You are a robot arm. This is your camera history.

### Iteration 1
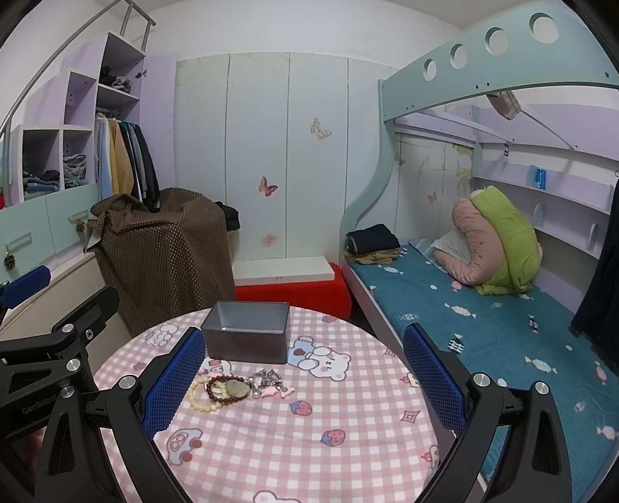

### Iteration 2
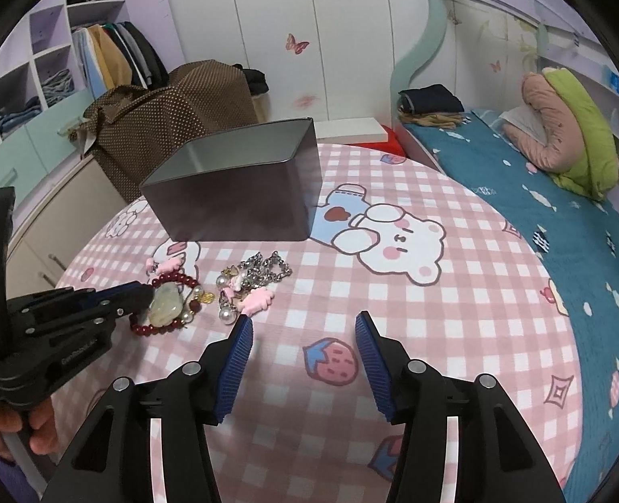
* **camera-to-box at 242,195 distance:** 0.6 feet
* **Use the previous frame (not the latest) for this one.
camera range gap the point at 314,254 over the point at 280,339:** 4.7 feet
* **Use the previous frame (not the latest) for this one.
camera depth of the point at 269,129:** 4.8 feet
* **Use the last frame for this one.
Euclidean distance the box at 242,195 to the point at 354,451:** 0.6 feet
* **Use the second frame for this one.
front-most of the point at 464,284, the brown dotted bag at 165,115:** the point at 464,284
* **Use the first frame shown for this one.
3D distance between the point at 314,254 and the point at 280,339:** 4.7 feet
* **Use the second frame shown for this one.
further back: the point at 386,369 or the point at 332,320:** the point at 332,320
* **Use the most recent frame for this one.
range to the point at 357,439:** 0.3 feet
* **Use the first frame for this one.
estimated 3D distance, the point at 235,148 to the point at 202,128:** 0.9 feet
